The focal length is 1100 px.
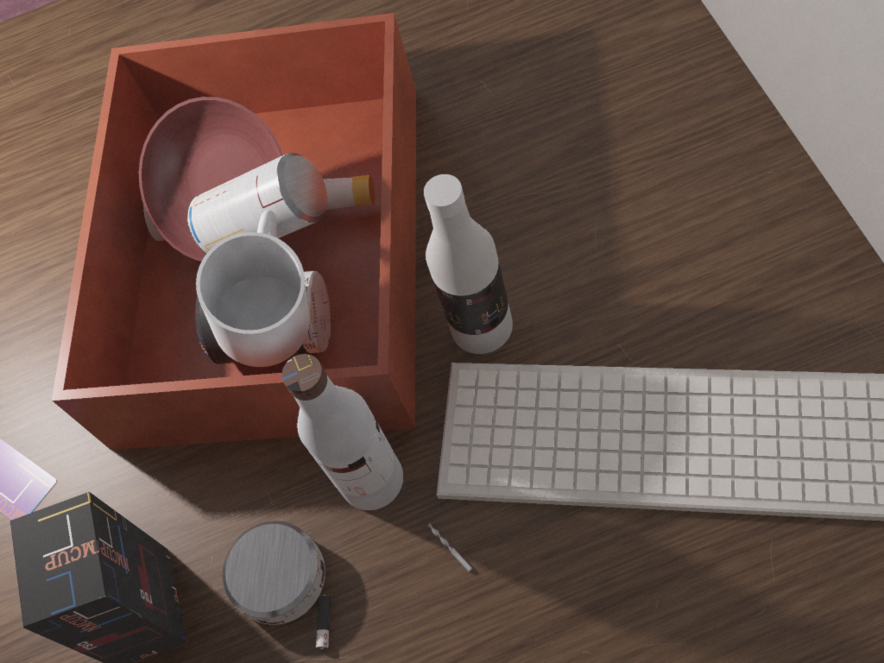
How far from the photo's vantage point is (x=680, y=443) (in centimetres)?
95.4

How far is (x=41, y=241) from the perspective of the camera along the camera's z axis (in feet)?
3.919

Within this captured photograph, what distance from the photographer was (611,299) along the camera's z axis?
3.436 ft

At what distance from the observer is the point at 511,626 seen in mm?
923

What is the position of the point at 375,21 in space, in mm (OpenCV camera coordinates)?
(-66, -311, 1098)

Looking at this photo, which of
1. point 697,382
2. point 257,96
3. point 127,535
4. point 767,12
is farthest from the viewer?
point 257,96

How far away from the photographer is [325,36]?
111.6 cm

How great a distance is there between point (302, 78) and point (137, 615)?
58.7 centimetres

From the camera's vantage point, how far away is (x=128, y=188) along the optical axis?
3.714 feet

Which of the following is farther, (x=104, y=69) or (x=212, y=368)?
(x=104, y=69)

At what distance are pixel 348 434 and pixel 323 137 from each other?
1.461 ft

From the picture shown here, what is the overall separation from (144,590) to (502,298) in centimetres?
39.5

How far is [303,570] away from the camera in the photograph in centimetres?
93.8

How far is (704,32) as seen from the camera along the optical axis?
1176mm

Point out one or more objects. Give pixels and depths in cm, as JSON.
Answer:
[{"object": "battery", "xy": [323, 621], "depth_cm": 94.0}, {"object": "can", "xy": [256, 195], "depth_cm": 97.3}]

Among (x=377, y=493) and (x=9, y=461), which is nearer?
(x=377, y=493)

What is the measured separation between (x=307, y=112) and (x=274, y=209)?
277 mm

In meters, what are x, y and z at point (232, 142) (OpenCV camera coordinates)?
(-0.206, -0.186, 1.080)
